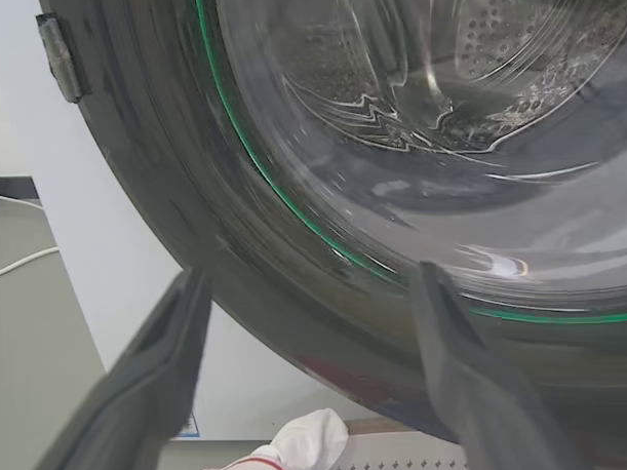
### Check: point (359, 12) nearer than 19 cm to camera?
No.

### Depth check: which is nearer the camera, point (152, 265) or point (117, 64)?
Of point (152, 265) and point (117, 64), the shallower in depth is point (117, 64).

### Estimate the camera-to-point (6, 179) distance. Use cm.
From the viewpoint of this photo, point (6, 179) is 104.6 cm away.

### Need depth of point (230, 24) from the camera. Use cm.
Point (230, 24) sits 30.8 cm from the camera.

